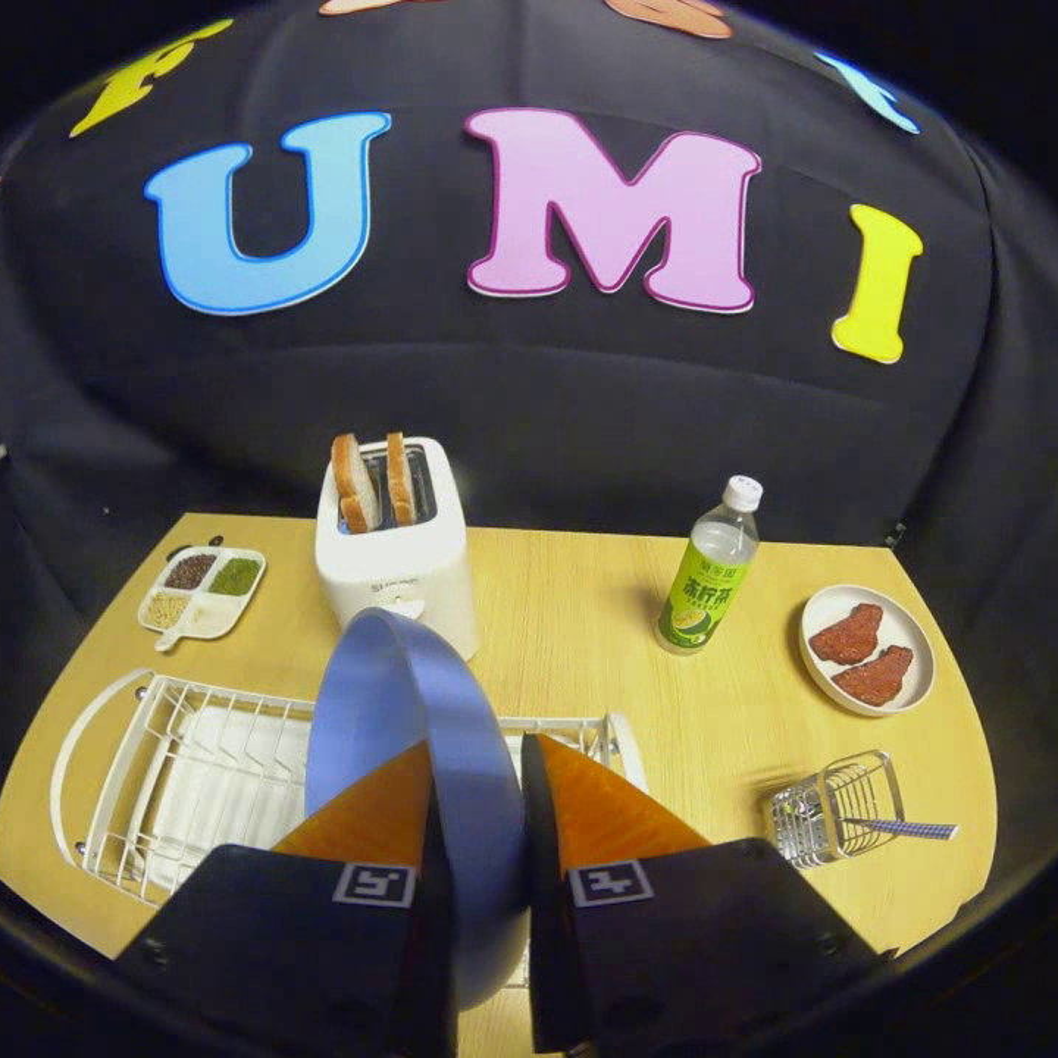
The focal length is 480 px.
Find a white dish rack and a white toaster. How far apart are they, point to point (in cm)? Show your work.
White dish rack: pixel (206, 773), depth ≈ 32.3 cm
White toaster: pixel (396, 567), depth ≈ 33.7 cm
Gap across the image ≈ 28.1 cm
Depth gap = 33.7 − 32.3 = 1.4 cm
Straight-line distance = √(gap across the image² + depth gap²) = √(28.1² + 1.4²) = 28.1 cm
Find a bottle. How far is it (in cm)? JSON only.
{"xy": [722, 545], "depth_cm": 36.7}
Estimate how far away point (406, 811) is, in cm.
9.4
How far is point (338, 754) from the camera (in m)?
0.227
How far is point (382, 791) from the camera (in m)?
0.103
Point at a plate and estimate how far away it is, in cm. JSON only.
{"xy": [898, 634], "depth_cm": 44.1}
